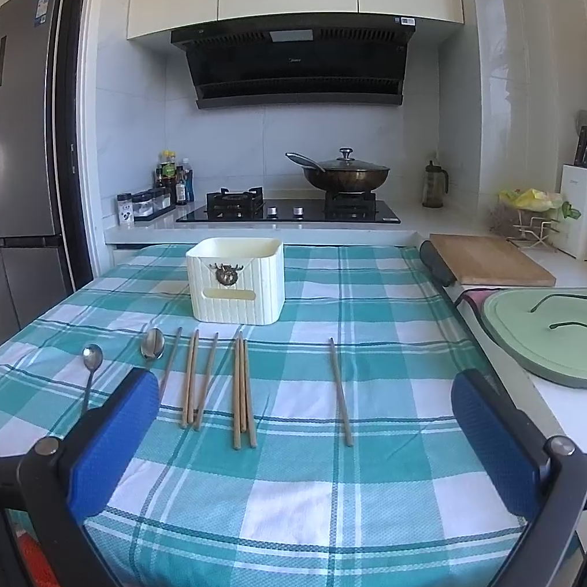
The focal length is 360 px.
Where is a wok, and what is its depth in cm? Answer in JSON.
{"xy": [346, 173], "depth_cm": 115.3}
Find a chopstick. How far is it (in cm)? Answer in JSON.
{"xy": [333, 356], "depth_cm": 51.9}
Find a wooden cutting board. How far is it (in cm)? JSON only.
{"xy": [478, 259], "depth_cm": 69.3}
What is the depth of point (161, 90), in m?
1.417
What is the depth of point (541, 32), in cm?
74.3
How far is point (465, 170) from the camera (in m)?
1.150
